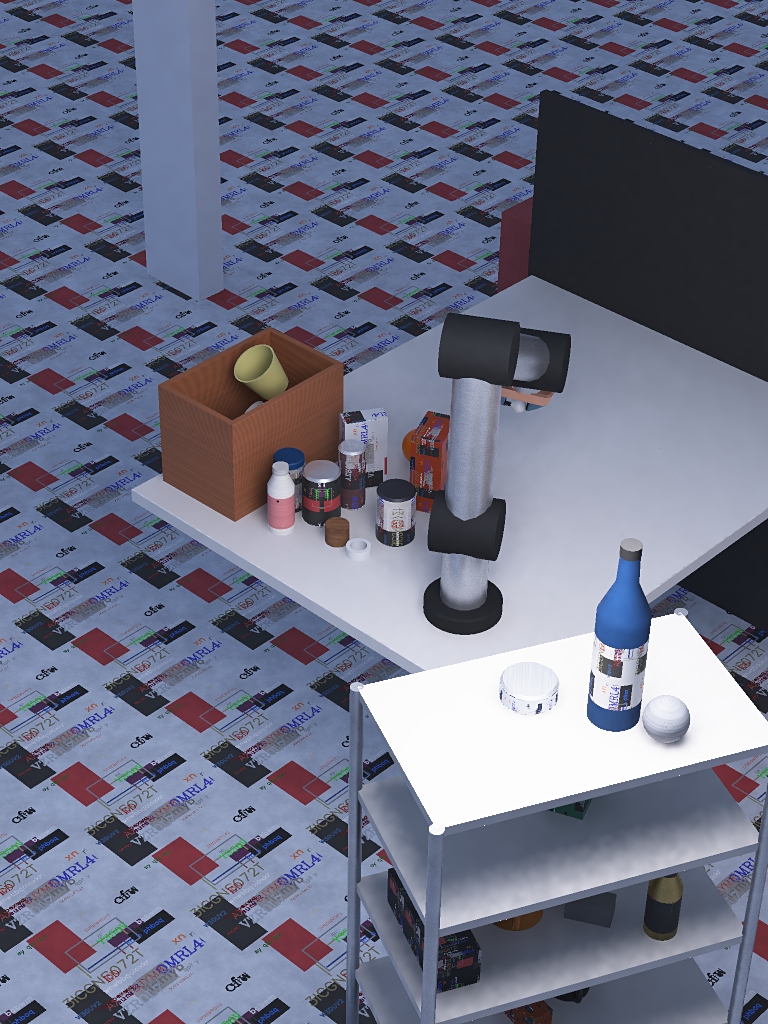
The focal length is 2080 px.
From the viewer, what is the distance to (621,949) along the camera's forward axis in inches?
123.07

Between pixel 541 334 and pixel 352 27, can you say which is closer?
pixel 541 334

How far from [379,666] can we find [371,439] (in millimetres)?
770

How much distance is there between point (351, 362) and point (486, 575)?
6.679 ft

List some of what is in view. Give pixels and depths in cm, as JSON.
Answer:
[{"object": "can", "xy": [352, 473], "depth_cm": 393.7}]

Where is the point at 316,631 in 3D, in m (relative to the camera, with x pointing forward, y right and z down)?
(4.685, -0.152, 0.269)

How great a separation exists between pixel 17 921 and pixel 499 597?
3.687ft

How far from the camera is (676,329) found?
4515 mm

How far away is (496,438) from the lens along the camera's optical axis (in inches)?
138.86

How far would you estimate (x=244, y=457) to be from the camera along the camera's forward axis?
12.774 ft

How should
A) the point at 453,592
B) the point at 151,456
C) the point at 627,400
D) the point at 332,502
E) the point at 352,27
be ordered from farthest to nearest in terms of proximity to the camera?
the point at 352,27, the point at 151,456, the point at 627,400, the point at 332,502, the point at 453,592

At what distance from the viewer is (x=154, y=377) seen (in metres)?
5.545

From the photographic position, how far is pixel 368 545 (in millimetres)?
3869

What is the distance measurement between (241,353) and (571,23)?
12.823 ft

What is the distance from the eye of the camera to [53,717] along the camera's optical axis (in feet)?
14.543

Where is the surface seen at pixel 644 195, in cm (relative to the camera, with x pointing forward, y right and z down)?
(441.8, 55.3, -67.2)

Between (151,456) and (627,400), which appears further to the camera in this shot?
(151,456)

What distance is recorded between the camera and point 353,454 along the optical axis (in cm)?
391.4
